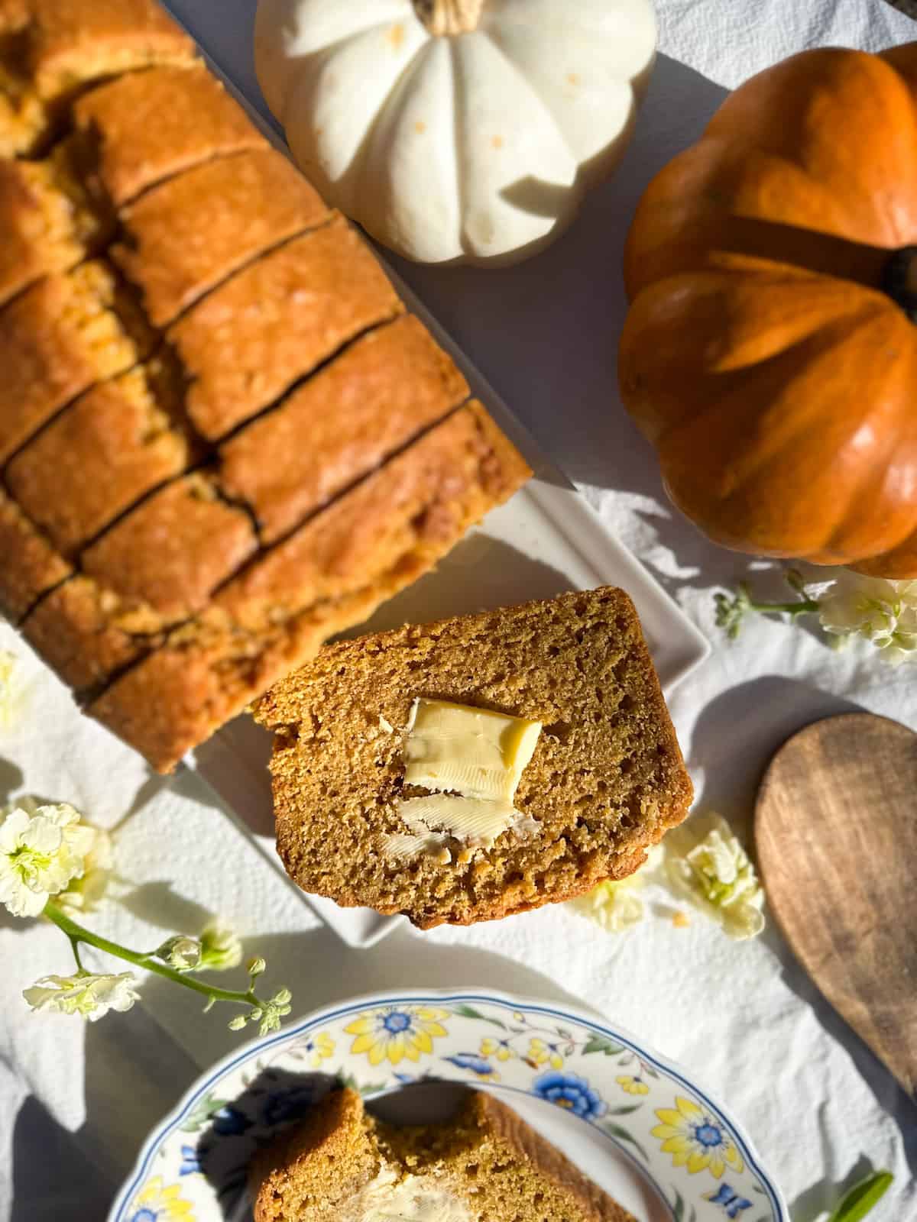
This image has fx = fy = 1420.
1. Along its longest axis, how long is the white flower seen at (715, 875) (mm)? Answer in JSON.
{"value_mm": 37}
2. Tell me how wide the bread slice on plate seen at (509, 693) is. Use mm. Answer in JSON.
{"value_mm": 107}
